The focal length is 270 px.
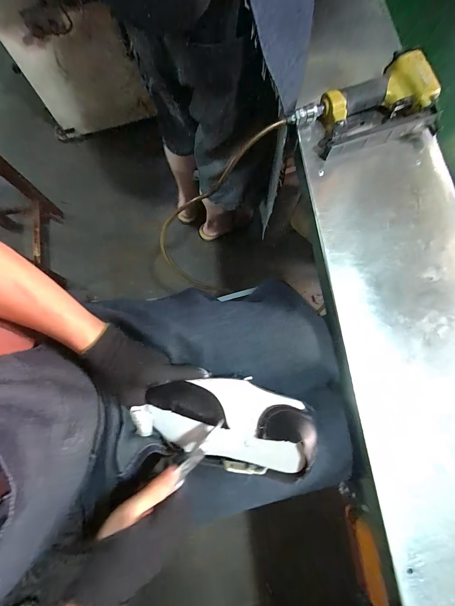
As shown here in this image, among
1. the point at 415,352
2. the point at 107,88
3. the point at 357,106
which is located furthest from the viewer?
the point at 107,88

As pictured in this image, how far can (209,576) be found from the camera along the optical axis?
966 mm

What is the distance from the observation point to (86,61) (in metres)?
0.94

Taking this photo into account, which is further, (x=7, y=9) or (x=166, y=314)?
(x=7, y=9)

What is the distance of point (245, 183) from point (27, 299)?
607mm

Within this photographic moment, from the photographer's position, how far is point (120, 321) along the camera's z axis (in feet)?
1.34

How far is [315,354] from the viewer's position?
38.5cm

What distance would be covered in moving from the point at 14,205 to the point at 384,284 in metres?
1.24

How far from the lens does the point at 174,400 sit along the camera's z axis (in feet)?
1.17

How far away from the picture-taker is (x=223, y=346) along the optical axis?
403mm

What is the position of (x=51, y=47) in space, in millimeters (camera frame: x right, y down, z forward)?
(-606, -881, 939)

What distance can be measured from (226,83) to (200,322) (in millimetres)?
459

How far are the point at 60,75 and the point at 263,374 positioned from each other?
4.325ft

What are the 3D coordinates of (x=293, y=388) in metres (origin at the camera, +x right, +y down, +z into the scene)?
(0.096, 0.125, 0.395)

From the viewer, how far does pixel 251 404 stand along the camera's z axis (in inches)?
14.24

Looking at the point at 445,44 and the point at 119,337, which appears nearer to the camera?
the point at 119,337

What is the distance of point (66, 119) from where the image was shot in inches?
47.03

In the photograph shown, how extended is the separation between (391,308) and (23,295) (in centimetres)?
46.5

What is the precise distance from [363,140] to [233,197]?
0.43 meters

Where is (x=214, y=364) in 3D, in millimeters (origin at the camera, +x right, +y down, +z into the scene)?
(-19, 93, 407)

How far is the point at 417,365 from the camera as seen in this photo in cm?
36.7

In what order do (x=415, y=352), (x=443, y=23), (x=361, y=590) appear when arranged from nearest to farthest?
(x=415, y=352) < (x=443, y=23) < (x=361, y=590)

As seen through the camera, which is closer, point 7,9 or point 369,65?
point 369,65
